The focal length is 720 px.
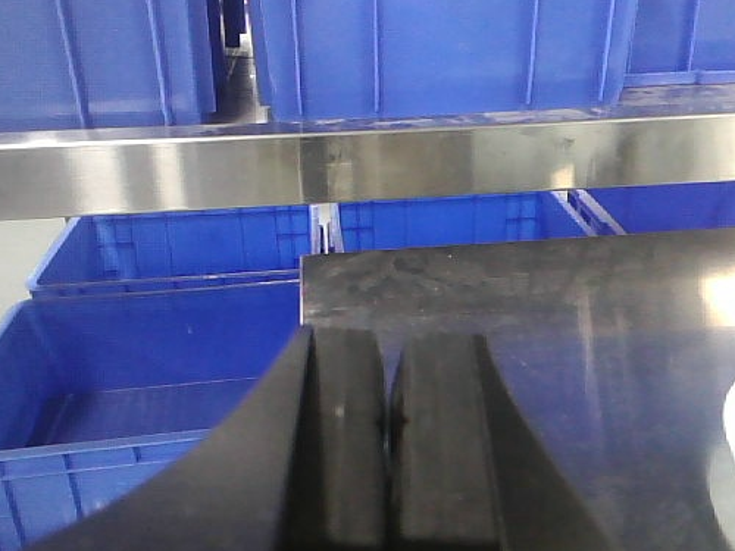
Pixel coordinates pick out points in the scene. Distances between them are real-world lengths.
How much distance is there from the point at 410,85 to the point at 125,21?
0.788 feet

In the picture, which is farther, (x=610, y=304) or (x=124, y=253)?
(x=124, y=253)

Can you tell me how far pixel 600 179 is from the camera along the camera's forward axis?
59.6 cm

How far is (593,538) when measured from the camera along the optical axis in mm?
73

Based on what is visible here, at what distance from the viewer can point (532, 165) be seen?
581 millimetres

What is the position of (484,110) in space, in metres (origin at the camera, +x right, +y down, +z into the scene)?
(0.105, -0.148, 0.641)

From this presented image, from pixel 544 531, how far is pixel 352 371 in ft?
0.13

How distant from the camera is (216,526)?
0.220 ft

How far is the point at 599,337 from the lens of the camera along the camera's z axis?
48.5 cm

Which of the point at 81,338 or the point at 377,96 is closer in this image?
the point at 377,96

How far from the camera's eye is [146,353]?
1.13 m

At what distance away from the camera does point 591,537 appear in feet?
0.24

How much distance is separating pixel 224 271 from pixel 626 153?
3.370 feet

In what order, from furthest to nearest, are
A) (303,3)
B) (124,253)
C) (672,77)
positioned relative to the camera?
(124,253)
(672,77)
(303,3)

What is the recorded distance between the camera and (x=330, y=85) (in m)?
0.63

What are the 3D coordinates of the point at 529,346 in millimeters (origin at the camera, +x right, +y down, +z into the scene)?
(106, 46, 478)

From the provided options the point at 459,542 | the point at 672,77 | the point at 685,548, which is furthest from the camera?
the point at 672,77

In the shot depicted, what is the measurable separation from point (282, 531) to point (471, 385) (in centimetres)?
3.9

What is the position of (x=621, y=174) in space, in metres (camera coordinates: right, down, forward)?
(0.210, -0.084, 0.595)

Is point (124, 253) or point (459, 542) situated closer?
point (459, 542)

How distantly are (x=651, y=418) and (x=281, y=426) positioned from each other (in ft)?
1.23

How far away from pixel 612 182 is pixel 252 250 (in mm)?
985

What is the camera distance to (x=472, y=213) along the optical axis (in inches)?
50.04
